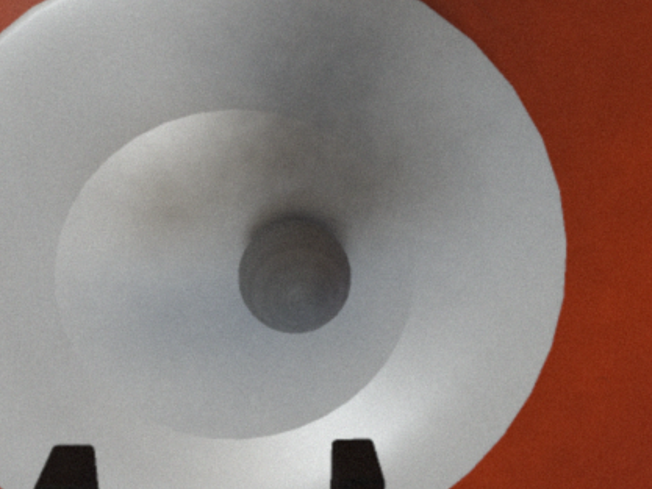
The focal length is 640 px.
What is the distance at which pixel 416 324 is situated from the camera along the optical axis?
282 mm

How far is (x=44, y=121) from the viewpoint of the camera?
22.1 cm

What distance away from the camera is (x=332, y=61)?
23.0 centimetres

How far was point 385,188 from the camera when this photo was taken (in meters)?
0.259

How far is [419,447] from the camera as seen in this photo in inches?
11.51

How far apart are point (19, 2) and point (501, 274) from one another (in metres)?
0.211

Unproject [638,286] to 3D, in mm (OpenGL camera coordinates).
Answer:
(137, -18, -297)

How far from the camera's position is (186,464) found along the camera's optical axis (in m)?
0.287

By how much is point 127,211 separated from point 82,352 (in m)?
0.067

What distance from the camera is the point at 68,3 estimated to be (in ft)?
0.657

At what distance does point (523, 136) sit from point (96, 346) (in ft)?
0.622

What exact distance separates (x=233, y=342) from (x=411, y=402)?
3.29 inches

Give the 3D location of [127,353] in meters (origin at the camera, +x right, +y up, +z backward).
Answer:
(-0.085, -0.047, -0.268)

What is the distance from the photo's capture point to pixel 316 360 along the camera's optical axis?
282 millimetres
